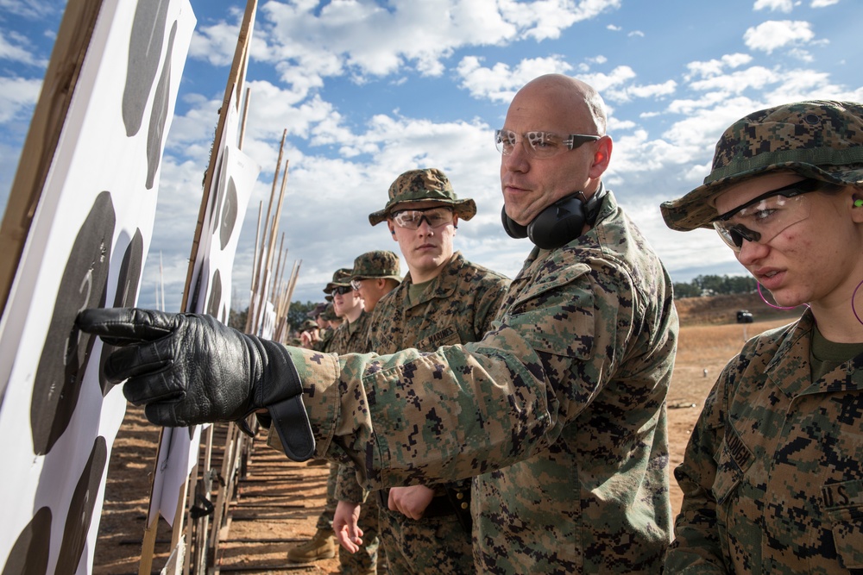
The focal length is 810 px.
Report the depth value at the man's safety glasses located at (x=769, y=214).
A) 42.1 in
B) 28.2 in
A
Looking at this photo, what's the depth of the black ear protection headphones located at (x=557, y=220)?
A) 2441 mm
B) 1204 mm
B
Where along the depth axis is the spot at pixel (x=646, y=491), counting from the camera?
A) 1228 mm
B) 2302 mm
A
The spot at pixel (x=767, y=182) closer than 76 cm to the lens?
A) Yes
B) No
B
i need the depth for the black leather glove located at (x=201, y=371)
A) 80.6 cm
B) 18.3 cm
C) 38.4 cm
A
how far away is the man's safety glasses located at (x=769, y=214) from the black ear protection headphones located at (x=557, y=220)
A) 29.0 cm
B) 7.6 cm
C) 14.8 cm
A
